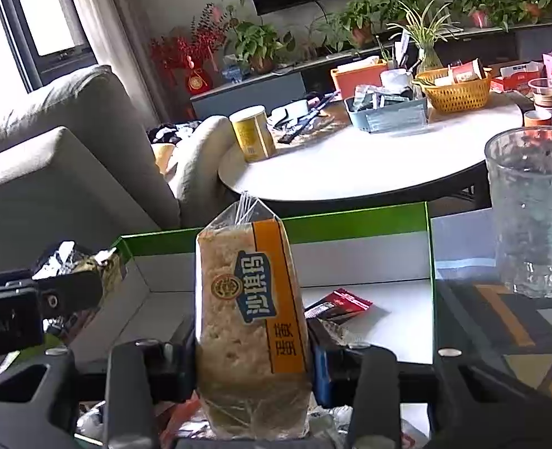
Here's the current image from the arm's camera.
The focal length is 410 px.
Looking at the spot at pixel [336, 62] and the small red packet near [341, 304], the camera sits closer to the small red packet near [341, 304].
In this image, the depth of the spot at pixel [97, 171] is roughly 0.58 m.
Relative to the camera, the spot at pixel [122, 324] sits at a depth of 0.36 m.
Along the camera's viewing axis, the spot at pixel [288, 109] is 1.11 m out.
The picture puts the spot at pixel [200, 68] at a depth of 2.35 m.
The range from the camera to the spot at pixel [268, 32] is 2.17 m.
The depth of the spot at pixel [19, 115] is 0.57 m.
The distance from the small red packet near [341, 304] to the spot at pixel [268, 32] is 2.20 m.
